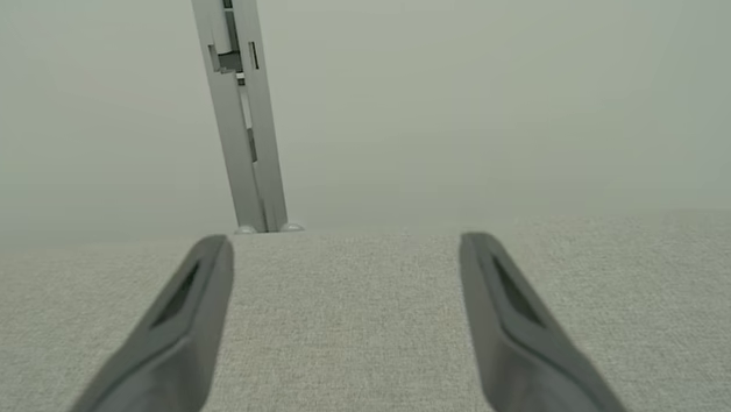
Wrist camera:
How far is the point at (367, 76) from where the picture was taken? Approx. 747 mm
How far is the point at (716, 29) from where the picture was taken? Approx. 720 mm
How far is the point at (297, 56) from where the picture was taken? Approx. 739 mm
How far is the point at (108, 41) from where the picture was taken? Approx. 735 mm
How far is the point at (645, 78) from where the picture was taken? Approx. 745 mm
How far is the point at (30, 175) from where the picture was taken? Approx. 814 mm
